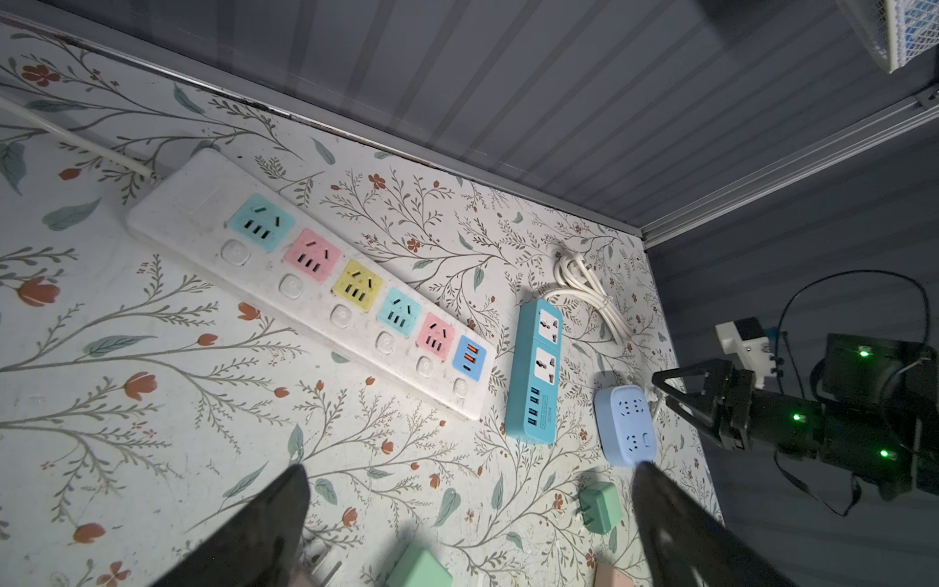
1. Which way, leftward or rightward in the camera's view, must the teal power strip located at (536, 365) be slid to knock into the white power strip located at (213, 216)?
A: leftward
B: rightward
A: leftward
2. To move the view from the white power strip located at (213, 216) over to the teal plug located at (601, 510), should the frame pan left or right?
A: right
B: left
A: right
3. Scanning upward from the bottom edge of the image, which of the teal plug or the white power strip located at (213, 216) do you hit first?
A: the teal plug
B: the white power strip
A: the teal plug
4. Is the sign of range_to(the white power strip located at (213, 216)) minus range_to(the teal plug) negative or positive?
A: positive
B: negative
B: negative
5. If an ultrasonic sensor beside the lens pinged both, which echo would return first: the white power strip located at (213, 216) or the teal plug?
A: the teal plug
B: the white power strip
B: the white power strip
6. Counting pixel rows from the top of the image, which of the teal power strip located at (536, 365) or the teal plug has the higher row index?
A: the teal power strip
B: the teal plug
B: the teal plug
